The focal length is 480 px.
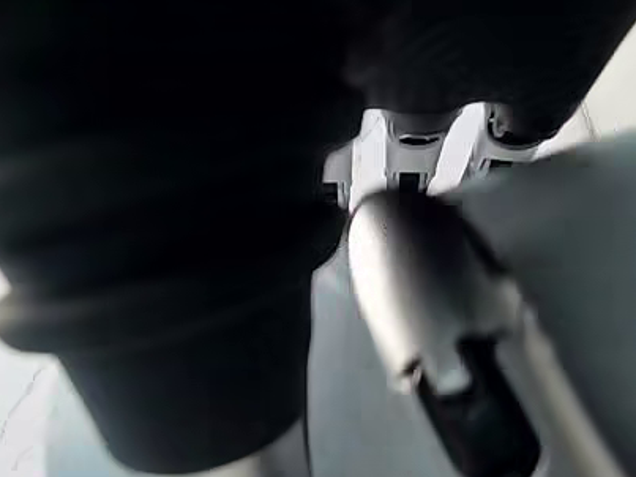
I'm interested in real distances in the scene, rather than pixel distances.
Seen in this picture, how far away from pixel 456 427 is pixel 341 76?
0.045 metres

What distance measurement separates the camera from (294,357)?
6.4cm

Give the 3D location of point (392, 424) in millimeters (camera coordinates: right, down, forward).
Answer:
(13, 33, 81)

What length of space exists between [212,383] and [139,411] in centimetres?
1.1

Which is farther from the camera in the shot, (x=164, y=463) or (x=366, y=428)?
(x=366, y=428)

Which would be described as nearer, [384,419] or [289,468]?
[289,468]

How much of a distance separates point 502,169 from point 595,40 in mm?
33

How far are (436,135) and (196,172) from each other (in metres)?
0.085

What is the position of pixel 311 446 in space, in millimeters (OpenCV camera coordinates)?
(-1, 37, 80)

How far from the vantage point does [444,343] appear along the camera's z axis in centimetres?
5.9

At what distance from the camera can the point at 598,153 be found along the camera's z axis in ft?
0.299

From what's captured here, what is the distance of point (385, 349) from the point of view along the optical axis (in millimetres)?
64

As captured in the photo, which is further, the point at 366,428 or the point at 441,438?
the point at 366,428

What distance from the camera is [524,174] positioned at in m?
0.095

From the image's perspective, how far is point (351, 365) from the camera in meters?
0.085

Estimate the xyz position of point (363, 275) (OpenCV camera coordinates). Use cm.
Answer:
(0.6, 0.5, 6.8)

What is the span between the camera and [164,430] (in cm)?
5.8

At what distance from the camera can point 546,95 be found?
7.5cm

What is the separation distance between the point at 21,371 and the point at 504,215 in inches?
34.48

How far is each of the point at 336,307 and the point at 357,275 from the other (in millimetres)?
19

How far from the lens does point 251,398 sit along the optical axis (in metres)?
0.060
